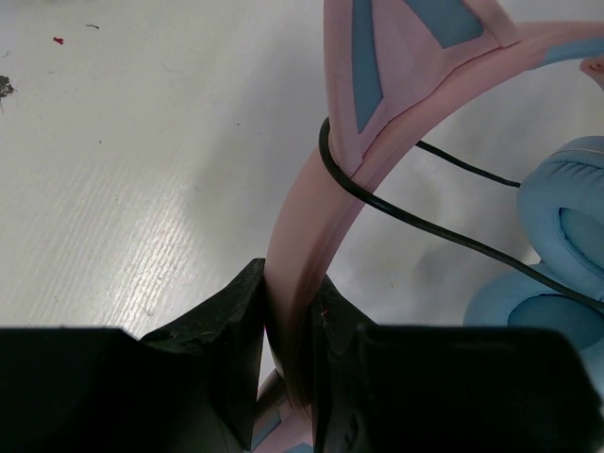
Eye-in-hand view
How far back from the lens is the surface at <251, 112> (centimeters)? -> approximately 23.4 cm
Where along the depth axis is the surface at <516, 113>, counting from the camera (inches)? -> approximately 10.8 in
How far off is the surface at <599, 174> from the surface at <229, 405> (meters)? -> approximately 0.154 m
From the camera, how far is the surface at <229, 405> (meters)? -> approximately 0.076 m
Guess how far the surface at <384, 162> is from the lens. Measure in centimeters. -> approximately 8.9 cm
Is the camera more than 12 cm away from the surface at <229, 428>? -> no
